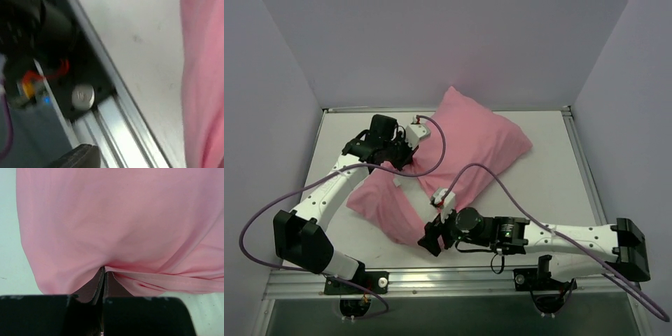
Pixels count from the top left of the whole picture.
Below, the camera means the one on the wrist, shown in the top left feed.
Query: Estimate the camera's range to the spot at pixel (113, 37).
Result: 15.0 inches
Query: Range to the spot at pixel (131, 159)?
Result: 13.0 inches
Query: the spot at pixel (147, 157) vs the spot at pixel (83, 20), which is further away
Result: The spot at pixel (83, 20)
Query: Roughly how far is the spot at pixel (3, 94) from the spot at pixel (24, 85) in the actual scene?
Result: 2.2 inches
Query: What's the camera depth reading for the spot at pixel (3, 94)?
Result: 17.0 inches
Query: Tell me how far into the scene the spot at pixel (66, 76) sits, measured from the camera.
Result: 15.2 inches
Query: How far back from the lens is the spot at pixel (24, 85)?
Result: 15.4 inches
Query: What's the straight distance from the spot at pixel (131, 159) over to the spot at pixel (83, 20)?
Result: 7.1 inches
